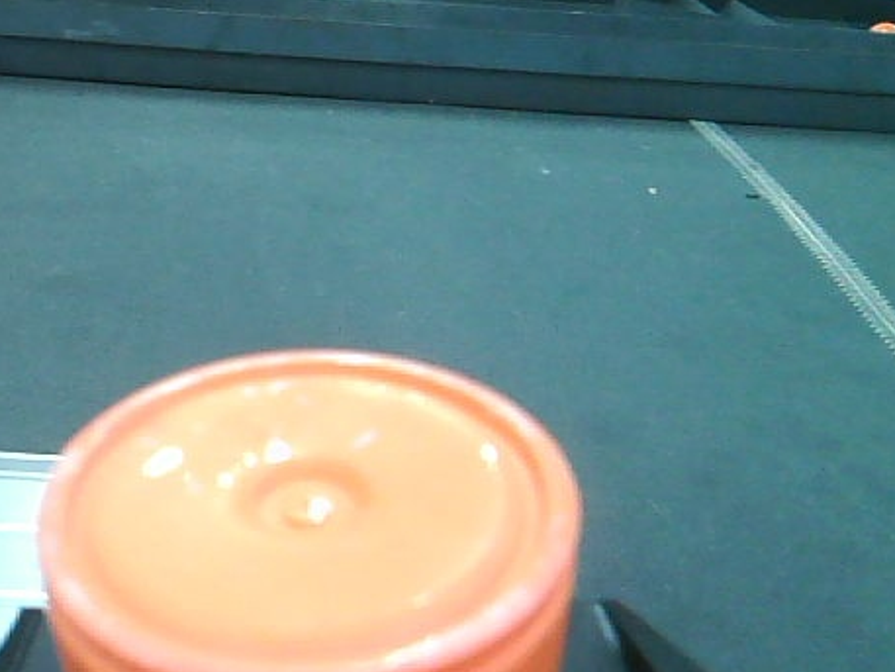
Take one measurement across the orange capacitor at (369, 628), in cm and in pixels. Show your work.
Real span: about 4.1 cm
Opposite edges: (51, 628), (566, 628)
Span in pixels = 566 - 51 = 515 px
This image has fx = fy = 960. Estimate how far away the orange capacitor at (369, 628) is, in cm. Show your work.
Distance = focal length * real span / span in pixels = 960 * 4.1 / 515 = 7.6 cm
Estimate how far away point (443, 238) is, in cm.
76.6
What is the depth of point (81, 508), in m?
0.082
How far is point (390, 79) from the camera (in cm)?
103.7
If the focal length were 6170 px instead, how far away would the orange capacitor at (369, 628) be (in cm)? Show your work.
Distance = focal length * real span / span in pixels = 6170 * 4.1 / 515 = 49.1 cm
